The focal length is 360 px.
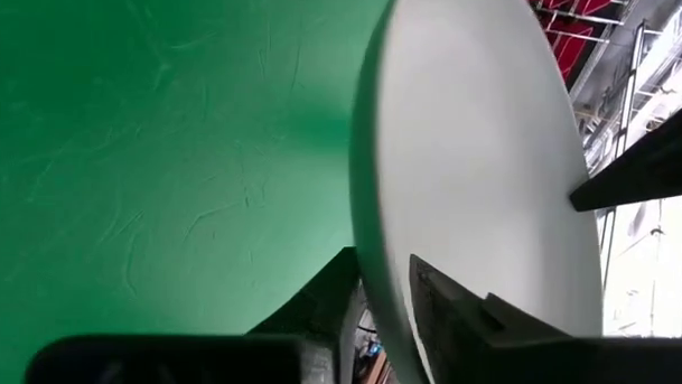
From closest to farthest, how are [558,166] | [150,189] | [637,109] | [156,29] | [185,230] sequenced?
[156,29] < [150,189] < [185,230] < [558,166] < [637,109]

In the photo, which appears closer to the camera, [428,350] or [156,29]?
[428,350]

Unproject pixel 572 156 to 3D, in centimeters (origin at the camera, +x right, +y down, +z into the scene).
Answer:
(14.7, -2.3, 22.9)

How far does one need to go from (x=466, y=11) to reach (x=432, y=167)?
0.07m

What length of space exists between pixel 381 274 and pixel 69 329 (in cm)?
11.0

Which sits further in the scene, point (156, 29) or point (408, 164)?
point (408, 164)

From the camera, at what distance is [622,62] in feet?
11.98

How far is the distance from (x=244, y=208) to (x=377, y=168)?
0.12 m

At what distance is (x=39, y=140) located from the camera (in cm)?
9.4

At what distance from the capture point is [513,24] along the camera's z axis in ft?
0.64

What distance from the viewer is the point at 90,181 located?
0.11 metres

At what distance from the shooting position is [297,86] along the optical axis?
19.8 centimetres

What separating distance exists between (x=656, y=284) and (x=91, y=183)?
154.82 inches

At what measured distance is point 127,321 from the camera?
145mm

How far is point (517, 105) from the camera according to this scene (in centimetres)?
21.5

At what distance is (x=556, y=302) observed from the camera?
8.13 inches

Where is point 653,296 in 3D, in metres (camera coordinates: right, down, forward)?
(2.552, 0.851, 2.914)

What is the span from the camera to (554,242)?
8.71 inches

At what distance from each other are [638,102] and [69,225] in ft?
15.42

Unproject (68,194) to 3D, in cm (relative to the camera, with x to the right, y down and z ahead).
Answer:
(-8.0, 0.1, 10.6)

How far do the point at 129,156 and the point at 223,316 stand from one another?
12.7 cm

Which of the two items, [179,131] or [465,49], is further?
[465,49]

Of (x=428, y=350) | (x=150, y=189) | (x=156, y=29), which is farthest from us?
(x=150, y=189)
